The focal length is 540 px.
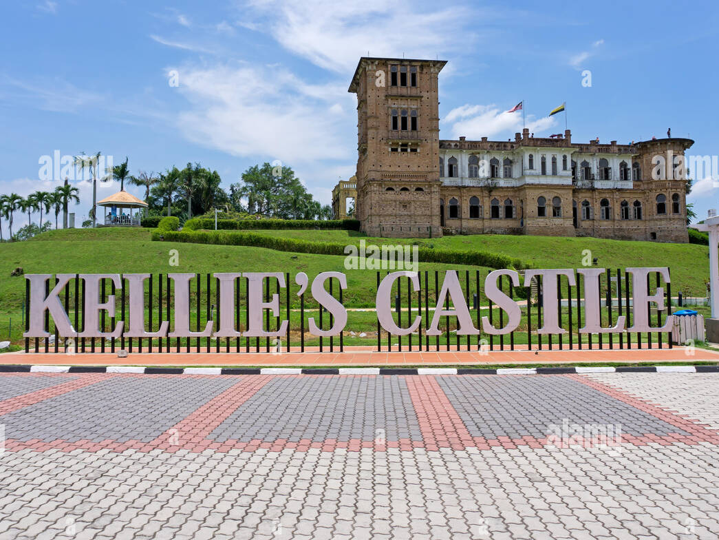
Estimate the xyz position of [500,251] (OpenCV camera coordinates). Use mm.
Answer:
(12326, -1584, 46723)

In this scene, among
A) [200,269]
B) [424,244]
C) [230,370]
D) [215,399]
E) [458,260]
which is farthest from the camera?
[424,244]

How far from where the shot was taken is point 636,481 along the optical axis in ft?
15.6

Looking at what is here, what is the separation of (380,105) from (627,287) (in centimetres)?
4566

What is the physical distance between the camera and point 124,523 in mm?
3998

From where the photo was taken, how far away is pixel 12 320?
21283 mm

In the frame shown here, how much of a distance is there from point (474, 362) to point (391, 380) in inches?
100

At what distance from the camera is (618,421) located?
277 inches

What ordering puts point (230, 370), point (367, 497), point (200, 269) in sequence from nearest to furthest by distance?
point (367, 497)
point (230, 370)
point (200, 269)

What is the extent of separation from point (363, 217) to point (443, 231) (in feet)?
29.4

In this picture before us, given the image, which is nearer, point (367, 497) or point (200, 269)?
point (367, 497)

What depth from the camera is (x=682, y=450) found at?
5.68 metres

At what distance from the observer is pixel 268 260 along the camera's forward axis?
33.6m

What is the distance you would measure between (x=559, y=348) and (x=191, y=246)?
29.8 m

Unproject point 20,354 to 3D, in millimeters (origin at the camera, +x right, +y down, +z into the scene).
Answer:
(-9118, 2279, 14848)

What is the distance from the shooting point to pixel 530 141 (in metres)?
62.0

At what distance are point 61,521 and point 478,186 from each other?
200 ft

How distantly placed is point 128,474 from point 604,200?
224ft

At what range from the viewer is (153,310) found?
2475cm

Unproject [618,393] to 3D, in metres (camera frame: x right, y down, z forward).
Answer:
(4.40, 2.10, 8.94)

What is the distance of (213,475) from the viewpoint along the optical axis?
5088 millimetres

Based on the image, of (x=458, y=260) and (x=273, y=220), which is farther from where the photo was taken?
(x=273, y=220)

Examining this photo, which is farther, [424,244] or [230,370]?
[424,244]
